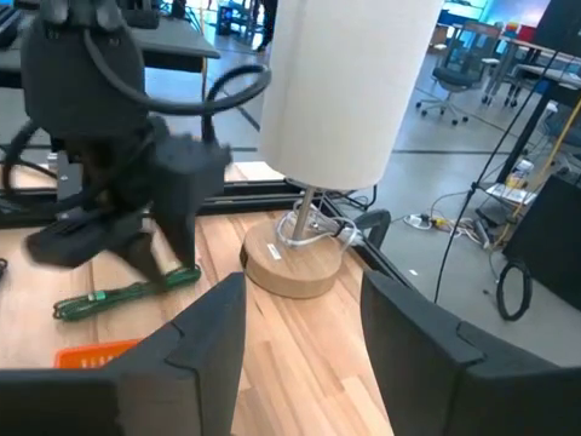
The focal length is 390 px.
Relative to the end effector, the white lamp shade at <351, 42> falls on the right.
Centering the tool tip on the orange basket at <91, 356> calls for a sideways translation of 16.2 cm to the left.
The remaining forward travel before the fingers are even with the orange basket is 17.3 cm.
The axial distance from the jaws to the white lamp shade at <351, 42> is 28.6 cm.
